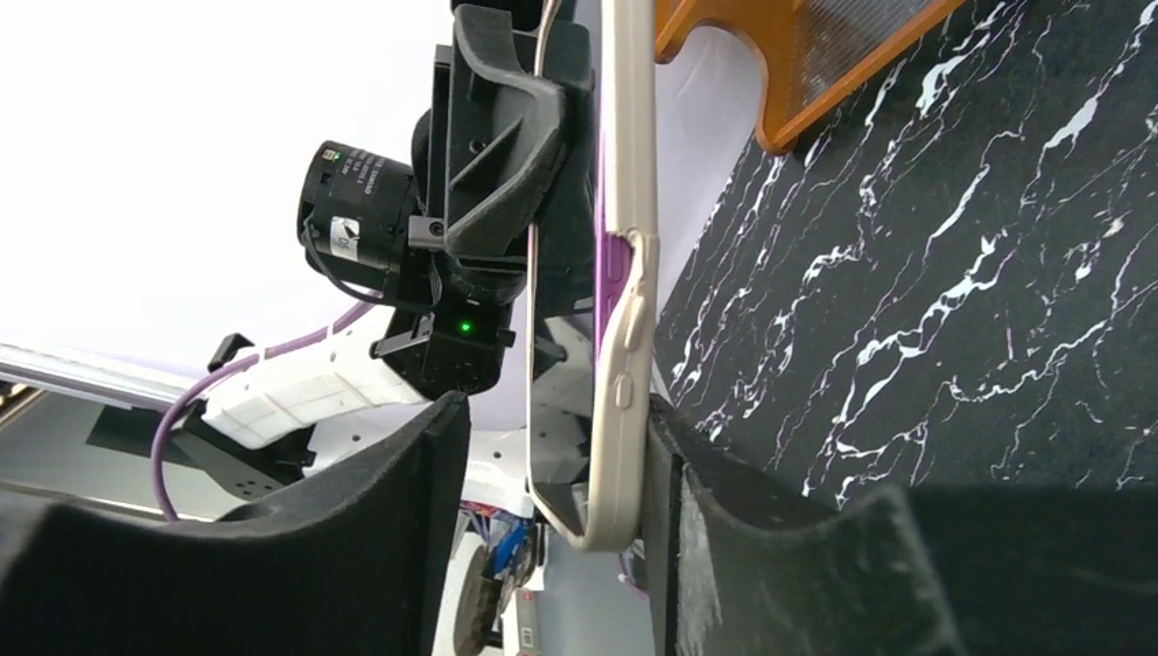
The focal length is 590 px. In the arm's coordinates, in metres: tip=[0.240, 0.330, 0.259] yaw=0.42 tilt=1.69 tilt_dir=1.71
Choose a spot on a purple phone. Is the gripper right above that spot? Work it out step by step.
Purple phone: pixel (613, 249)
Spot straight below the gripper: (567, 409)
Error right in the picture ≈ 0.046 m
Error up in the picture ≈ -0.002 m
Picture right, in the arm's axes = (cos(yaw), sin(yaw)) = (cos(0.42), sin(0.42)) = (0.913, 0.408)
Picture up, in the arm's axes = (-sin(yaw), cos(yaw)) = (-0.408, 0.913)
Move = error right × picture right + error up × picture up = 0.046 × (0.913, 0.408) + (-0.002) × (-0.408, 0.913) = (0.043, 0.017) m
Goal = tip + move = (0.240, 0.330) + (0.043, 0.017) = (0.283, 0.347) m
Distance to move = √(0.043² + 0.017²) = 0.046 m
Lined up (within 0.02 m)? 0.046 ≥ 0.02, so no
